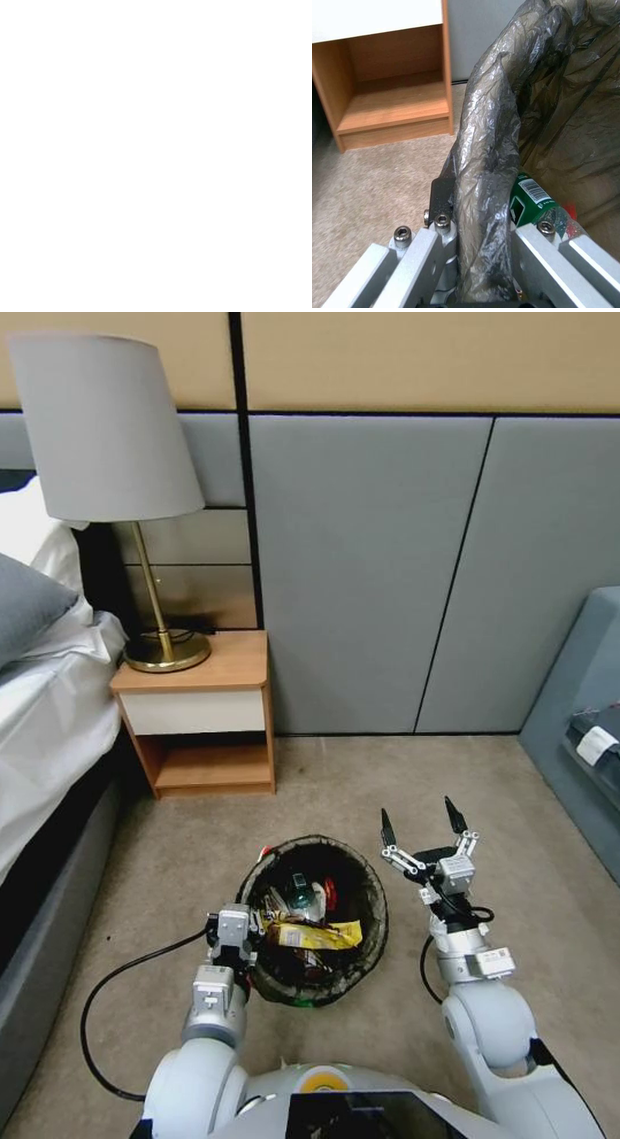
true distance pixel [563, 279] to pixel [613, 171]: 19.9 centimeters
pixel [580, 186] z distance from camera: 23.9 centimeters
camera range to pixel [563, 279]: 7.4 centimeters
